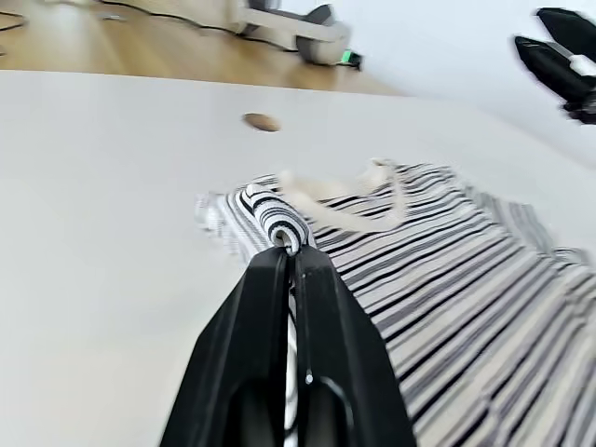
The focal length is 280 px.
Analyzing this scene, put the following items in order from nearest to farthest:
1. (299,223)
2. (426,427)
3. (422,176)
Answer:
(299,223) → (426,427) → (422,176)

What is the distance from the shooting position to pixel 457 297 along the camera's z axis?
0.674 feet

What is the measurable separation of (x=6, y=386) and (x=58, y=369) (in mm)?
19

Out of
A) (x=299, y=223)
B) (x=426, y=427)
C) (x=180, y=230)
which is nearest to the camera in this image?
(x=299, y=223)

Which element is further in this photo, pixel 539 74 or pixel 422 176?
pixel 422 176

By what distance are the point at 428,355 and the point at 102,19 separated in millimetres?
720

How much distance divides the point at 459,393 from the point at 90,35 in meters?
0.636

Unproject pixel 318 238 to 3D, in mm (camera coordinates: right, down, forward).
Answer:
(13, 1, 208)

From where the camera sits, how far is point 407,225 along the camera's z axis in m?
0.252

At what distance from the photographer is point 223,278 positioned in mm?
180

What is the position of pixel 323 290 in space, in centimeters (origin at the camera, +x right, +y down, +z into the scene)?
(0.6, 1.2, 6.7)

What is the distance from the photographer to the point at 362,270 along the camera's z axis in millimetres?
199

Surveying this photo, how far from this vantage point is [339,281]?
0.071 meters

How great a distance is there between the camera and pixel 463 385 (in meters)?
0.161

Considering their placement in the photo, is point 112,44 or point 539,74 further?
point 112,44

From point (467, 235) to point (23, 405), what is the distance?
1.051 feet

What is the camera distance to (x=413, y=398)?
5.81 inches

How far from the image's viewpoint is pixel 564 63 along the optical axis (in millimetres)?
233

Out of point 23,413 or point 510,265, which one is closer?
point 23,413

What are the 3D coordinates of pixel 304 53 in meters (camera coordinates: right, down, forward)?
(0.012, -0.442, 0.678)

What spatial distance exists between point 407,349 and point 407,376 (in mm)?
16

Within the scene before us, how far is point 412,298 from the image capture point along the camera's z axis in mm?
194

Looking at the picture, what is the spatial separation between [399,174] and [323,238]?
7.04 inches
